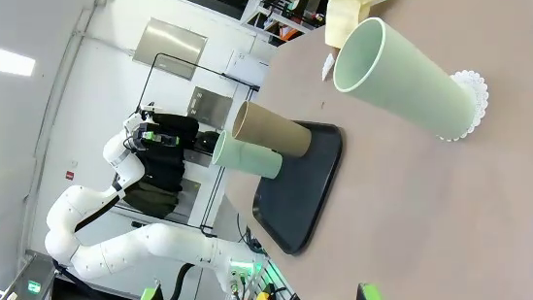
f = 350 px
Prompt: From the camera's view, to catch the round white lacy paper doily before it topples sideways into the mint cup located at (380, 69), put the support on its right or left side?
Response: Left

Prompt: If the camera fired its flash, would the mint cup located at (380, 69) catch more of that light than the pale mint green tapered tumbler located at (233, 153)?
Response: Yes

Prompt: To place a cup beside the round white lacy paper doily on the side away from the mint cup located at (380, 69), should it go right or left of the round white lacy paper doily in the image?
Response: Right

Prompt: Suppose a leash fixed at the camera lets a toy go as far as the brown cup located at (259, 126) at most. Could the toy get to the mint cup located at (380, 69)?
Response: Yes

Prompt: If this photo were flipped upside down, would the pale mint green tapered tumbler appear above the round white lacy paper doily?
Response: Yes

